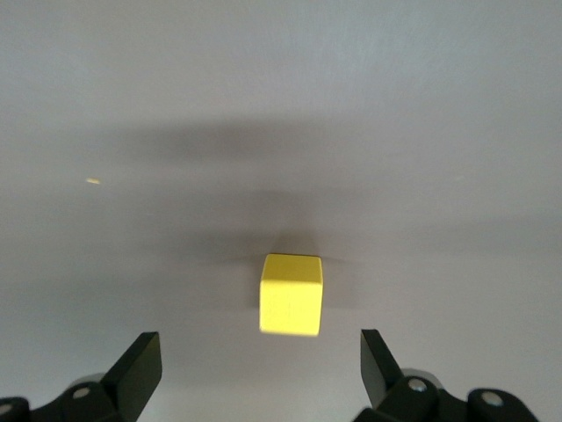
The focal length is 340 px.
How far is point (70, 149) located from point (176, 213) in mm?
104

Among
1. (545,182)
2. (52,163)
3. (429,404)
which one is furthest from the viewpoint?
(52,163)

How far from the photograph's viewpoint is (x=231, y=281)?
32.1 centimetres

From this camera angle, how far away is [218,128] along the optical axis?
27.5cm

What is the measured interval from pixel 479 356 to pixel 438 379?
46 millimetres

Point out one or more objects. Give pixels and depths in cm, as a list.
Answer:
- bare counter (440, 132): 26.4 cm
- block (291, 294): 26.3 cm

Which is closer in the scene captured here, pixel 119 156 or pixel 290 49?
pixel 290 49

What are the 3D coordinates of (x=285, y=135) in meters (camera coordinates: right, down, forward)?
(0.002, -0.061, 0.274)

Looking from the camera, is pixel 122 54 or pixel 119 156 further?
pixel 119 156

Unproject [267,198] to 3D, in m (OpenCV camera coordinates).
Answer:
(-0.014, -0.012, 0.292)

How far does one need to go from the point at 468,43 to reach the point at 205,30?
0.192 meters

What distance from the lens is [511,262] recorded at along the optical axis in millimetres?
296

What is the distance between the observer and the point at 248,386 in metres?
0.363

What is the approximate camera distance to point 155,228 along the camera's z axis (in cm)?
30.9

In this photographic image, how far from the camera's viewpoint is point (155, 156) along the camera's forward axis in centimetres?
28.7

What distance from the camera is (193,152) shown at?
28.3 cm

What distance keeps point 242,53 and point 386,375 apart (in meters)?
0.234

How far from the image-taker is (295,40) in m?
0.250
